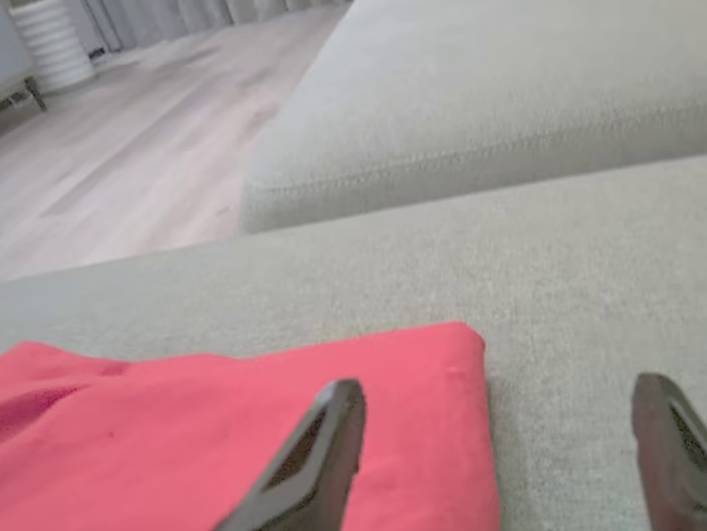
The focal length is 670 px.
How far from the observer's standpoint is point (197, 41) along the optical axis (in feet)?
12.017

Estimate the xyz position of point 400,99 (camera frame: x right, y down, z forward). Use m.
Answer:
(0.044, -0.147, 0.613)

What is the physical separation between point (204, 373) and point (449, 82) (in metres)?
0.466

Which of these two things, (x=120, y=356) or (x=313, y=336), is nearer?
(x=313, y=336)

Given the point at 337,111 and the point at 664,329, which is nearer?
the point at 664,329

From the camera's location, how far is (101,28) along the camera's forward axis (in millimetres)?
3989

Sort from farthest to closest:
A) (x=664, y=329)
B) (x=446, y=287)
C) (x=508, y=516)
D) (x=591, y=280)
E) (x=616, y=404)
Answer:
1. (x=446, y=287)
2. (x=591, y=280)
3. (x=664, y=329)
4. (x=616, y=404)
5. (x=508, y=516)

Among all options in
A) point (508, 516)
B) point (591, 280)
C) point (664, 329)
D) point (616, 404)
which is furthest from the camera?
point (591, 280)

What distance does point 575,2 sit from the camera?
0.721m

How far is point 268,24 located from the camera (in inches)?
137.89

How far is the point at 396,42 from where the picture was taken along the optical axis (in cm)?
77.2

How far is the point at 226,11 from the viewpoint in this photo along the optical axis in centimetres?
380.9

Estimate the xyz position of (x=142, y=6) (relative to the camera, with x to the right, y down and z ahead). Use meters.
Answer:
(-1.064, -1.331, 3.881)

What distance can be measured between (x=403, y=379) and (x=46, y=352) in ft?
0.484

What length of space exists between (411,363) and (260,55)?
2874 millimetres

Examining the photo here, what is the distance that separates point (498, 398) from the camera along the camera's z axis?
0.205m

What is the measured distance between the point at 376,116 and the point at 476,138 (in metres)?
0.102

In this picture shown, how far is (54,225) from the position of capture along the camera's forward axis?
1778 mm

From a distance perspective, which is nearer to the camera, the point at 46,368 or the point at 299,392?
the point at 299,392

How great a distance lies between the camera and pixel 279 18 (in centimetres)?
366.6

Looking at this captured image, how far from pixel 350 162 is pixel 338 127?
5.4 centimetres

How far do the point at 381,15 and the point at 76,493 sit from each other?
0.854 meters

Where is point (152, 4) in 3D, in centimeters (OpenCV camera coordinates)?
(-100.8, -133.7, 387.0)
